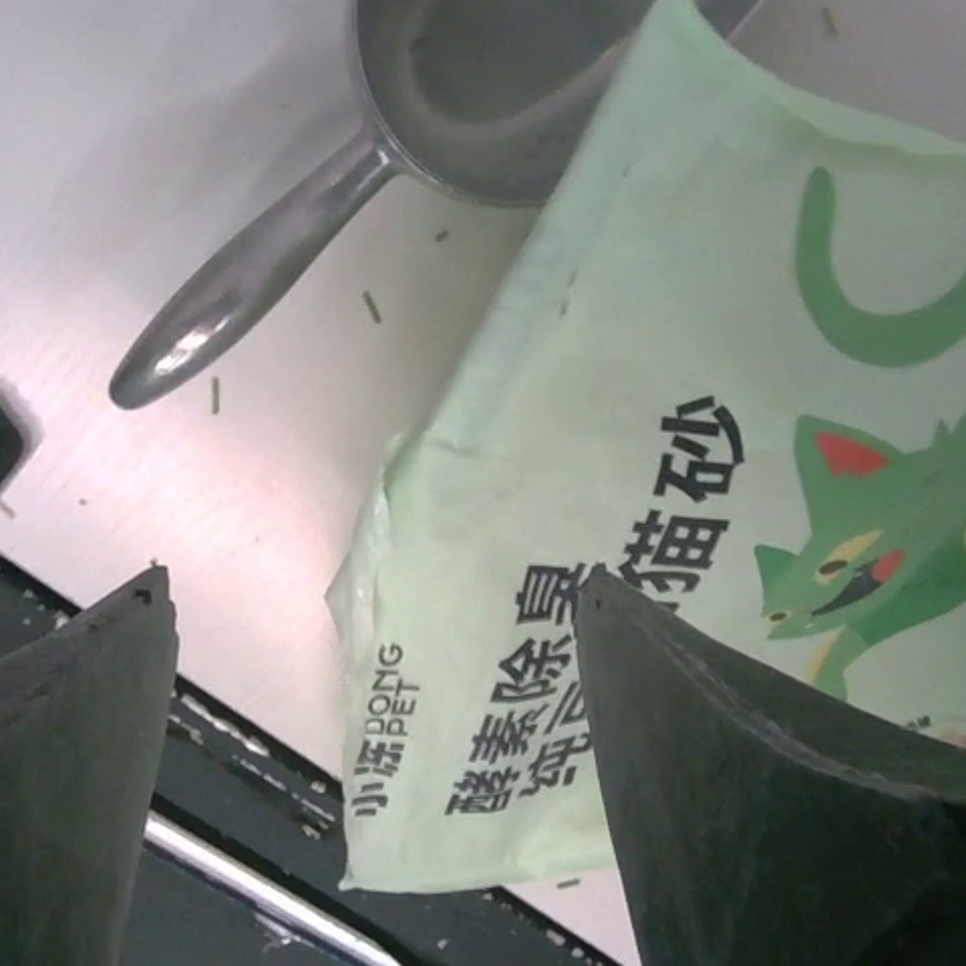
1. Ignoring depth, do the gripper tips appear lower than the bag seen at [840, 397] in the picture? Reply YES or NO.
YES
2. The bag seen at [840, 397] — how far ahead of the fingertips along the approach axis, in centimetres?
7.8 cm
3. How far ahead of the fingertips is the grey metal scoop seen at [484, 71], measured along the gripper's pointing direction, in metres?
0.160 m
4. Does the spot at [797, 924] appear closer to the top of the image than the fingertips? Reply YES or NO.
NO
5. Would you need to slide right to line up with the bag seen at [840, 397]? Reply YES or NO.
YES
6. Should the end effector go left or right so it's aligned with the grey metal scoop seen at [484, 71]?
right
